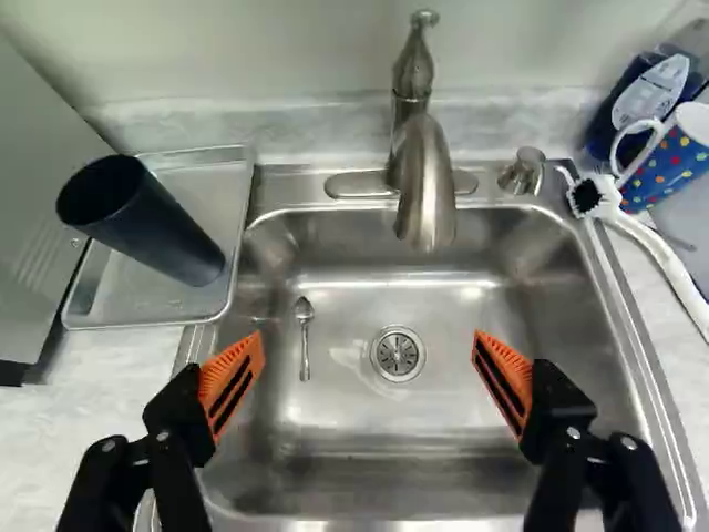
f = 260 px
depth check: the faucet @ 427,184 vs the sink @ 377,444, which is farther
sink
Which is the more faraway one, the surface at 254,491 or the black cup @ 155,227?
surface at 254,491
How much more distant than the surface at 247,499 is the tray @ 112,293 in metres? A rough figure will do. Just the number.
0.08
